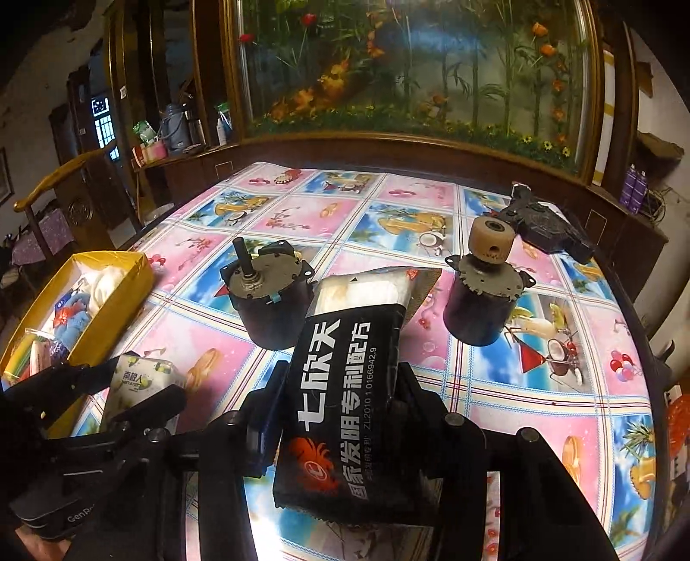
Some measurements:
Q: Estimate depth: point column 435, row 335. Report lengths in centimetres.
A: Approx. 21.0 cm
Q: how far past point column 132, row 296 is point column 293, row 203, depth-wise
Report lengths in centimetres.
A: Approx. 17.9 cm
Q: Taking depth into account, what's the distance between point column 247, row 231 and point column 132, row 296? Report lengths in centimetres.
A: Approx. 18.7 cm
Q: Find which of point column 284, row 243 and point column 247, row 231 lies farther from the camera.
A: Point column 247, row 231
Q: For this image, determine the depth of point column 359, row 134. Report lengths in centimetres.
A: Approx. 103.9 cm
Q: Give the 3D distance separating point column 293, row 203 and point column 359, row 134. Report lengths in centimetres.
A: Approx. 86.8 cm
